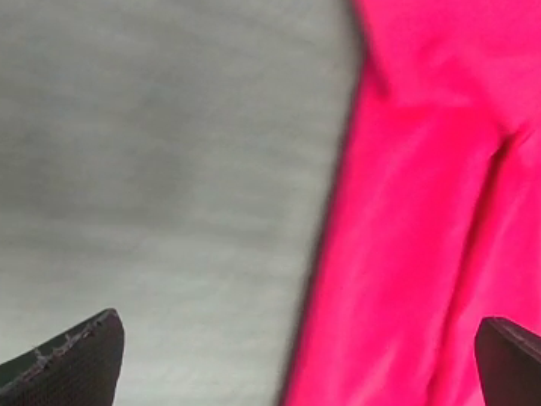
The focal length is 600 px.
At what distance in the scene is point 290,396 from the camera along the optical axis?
23.9 centimetres

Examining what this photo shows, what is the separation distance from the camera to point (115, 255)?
203 millimetres

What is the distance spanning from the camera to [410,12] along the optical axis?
0.238 metres

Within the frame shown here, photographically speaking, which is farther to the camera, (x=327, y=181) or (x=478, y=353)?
(x=327, y=181)

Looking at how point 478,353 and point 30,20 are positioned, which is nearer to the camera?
point 478,353

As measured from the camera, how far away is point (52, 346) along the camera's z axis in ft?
0.392

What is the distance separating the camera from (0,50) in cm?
18.1

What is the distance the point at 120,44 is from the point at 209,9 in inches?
1.31

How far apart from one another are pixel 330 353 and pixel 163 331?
7.0cm

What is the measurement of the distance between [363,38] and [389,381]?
14.5 centimetres

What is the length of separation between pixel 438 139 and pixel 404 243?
0.154 ft

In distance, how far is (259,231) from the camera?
0.227 meters

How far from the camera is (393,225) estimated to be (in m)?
0.246

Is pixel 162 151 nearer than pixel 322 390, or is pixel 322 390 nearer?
pixel 162 151

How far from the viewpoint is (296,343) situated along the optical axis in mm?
241

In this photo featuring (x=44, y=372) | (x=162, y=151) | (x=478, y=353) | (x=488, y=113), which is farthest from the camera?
(x=488, y=113)

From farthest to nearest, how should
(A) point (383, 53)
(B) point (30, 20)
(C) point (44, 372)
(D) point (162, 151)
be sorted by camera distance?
(A) point (383, 53) → (D) point (162, 151) → (B) point (30, 20) → (C) point (44, 372)

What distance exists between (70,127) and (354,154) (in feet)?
0.344

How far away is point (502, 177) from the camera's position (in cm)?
26.8

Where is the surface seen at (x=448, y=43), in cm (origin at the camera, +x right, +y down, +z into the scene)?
(7.4, -6.6, 24.7)

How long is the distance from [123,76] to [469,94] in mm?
144

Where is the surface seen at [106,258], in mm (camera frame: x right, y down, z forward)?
(-54, 19, 201)

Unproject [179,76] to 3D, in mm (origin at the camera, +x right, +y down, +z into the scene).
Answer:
(-30, -42, 206)
